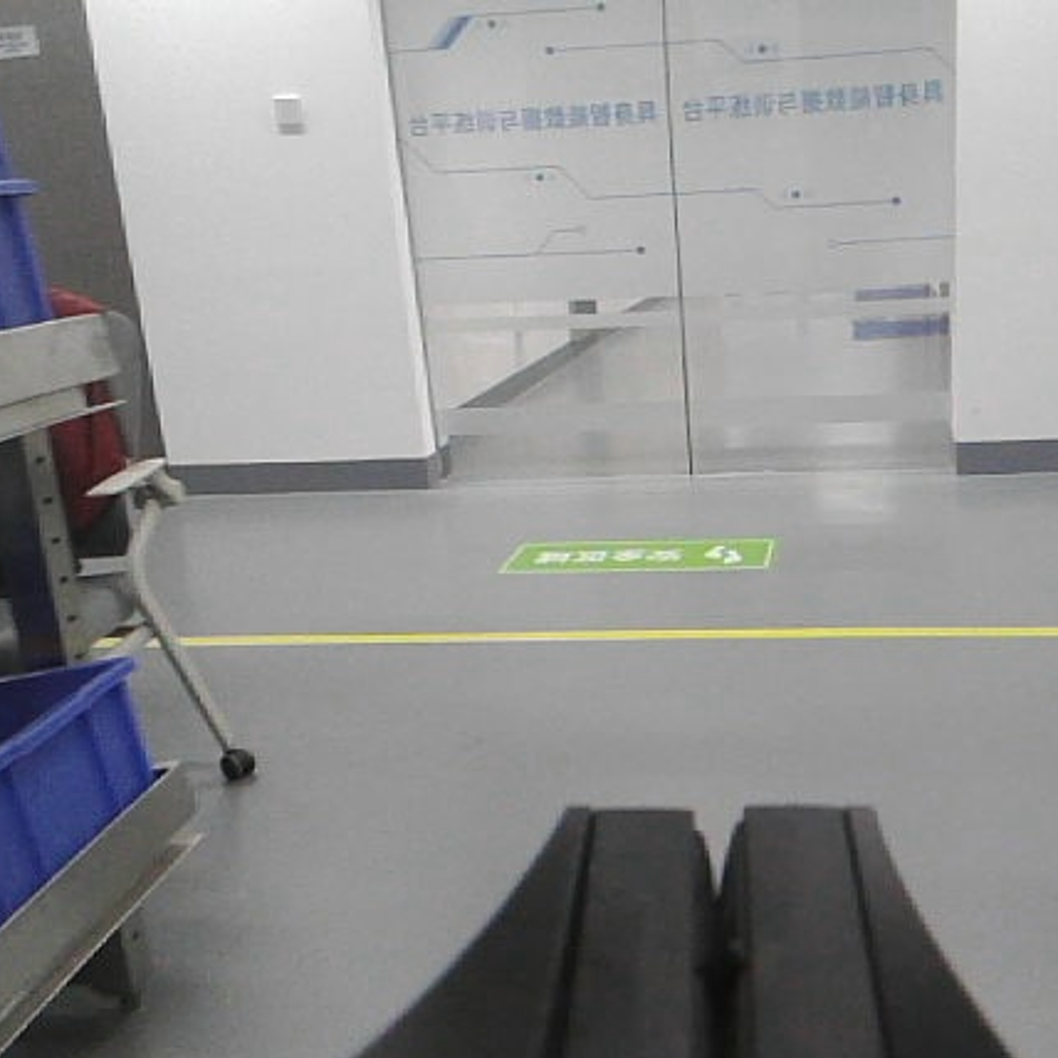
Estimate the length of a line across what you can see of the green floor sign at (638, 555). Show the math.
Physical span ≈ 73.8 cm
Edges: (507, 558), (774, 553)
Span in the image = √((774 − 507)² + (558 − 553)²) = 267 px
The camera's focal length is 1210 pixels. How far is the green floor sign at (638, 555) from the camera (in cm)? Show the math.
Distance from the camera = focal length × physical span / span in the image = 1210 × 73.8 / 267 = 334.4 cm
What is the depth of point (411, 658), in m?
2.71
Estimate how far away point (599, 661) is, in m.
2.63
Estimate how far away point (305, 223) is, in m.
3.96
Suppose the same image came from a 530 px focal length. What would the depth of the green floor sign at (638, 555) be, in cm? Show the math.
Distance from the camera = focal length × physical span / span in the image = 530 × 73.8 / 267 = 146.5 cm
